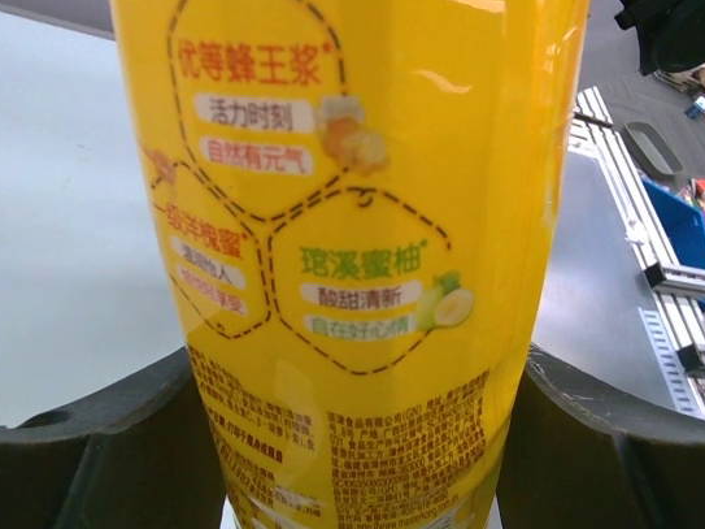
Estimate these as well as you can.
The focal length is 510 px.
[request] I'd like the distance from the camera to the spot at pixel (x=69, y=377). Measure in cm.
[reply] 38.5 cm, roughly.
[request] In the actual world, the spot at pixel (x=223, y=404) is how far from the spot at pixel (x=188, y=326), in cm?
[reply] I'd say 1.5 cm.
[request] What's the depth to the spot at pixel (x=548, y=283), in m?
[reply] 0.617 m, roughly.
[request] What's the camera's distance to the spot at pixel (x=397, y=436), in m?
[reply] The spot at pixel (x=397, y=436) sits about 0.077 m away.
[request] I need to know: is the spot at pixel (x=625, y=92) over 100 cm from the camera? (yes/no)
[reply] Yes
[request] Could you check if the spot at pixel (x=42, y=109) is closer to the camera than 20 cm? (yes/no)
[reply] No
